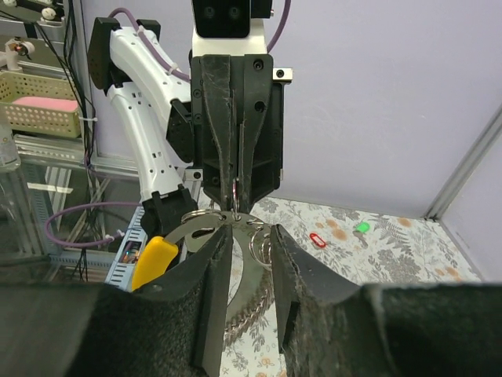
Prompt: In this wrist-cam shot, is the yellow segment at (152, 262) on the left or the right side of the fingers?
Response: For the yellow segment at (152, 262), it's left.

